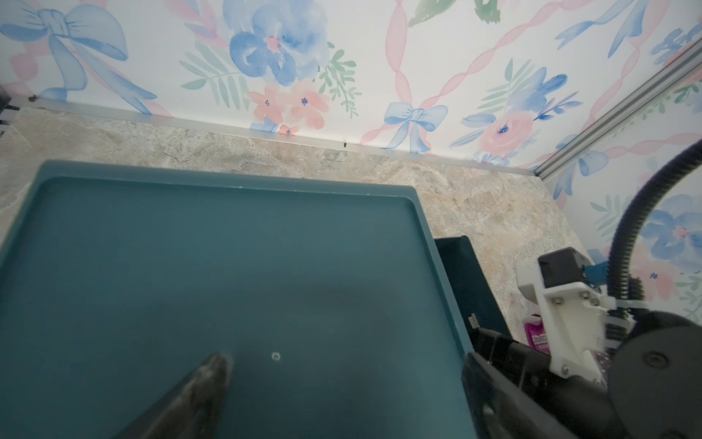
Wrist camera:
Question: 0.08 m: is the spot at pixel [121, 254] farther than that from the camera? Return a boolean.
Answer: true

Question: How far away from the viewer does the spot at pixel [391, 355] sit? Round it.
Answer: 12 cm

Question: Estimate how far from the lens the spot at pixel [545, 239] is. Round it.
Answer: 57 cm

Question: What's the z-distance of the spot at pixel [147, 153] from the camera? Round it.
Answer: 36 cm

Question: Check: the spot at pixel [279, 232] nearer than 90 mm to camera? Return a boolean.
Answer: false

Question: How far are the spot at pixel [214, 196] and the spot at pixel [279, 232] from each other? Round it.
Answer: 4 cm

